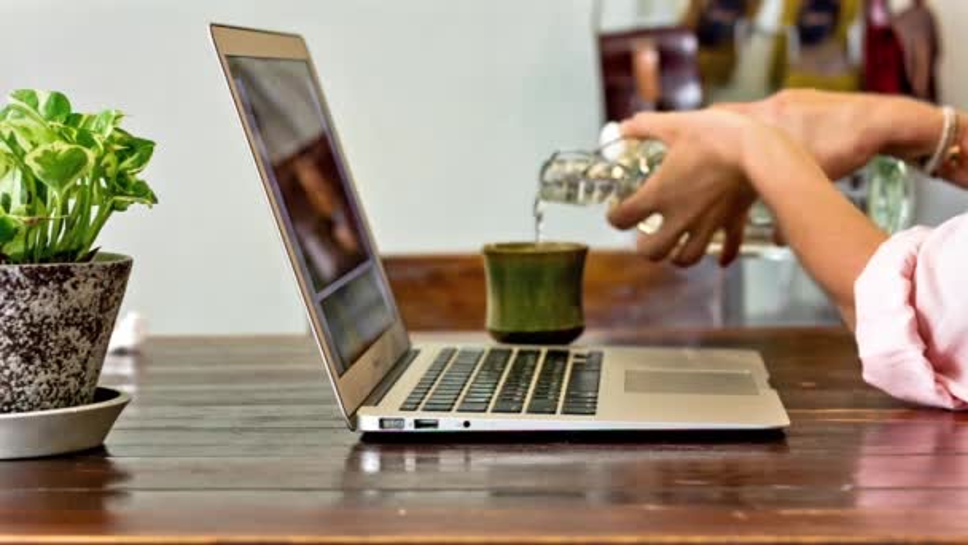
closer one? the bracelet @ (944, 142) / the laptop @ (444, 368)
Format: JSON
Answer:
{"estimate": "laptop"}
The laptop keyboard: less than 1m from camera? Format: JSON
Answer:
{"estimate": false}
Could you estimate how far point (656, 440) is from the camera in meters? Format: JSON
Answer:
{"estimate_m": 1.16}
